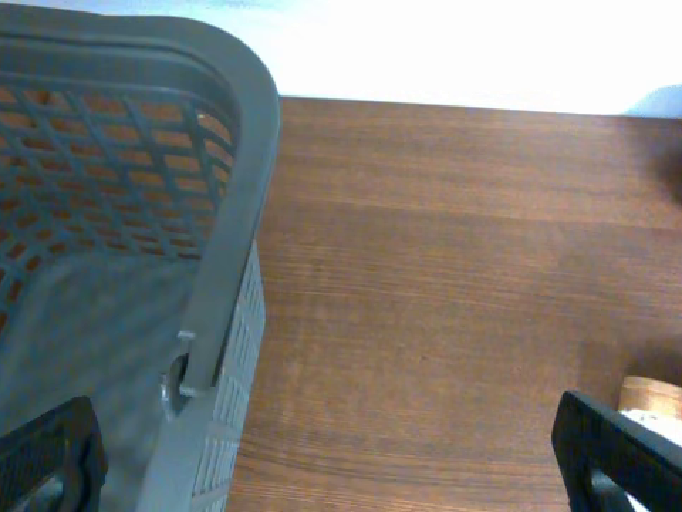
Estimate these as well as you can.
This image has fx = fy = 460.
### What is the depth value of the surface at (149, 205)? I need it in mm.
Depth: 369 mm.

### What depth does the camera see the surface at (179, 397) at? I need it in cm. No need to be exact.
That's 15 cm.

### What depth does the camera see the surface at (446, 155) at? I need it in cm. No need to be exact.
53 cm, roughly.

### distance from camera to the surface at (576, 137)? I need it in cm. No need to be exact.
It's roughly 54 cm from the lens.

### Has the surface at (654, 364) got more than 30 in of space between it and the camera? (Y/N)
N.

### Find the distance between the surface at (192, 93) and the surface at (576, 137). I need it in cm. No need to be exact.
Estimated: 47 cm.

